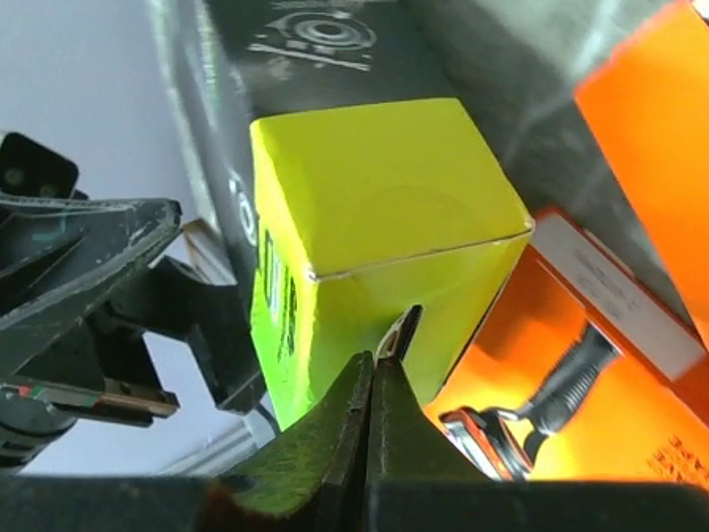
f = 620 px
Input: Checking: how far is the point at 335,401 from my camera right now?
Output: 11.2 centimetres.
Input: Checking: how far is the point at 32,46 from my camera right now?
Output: 44.1 centimetres.
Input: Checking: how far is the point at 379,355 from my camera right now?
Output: 14.6 centimetres.
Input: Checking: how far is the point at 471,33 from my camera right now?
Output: 19.6 centimetres.
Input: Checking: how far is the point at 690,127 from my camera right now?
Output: 12.4 centimetres.
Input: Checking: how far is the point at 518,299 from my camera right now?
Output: 19.5 centimetres.
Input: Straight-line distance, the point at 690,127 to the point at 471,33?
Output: 9.1 centimetres.
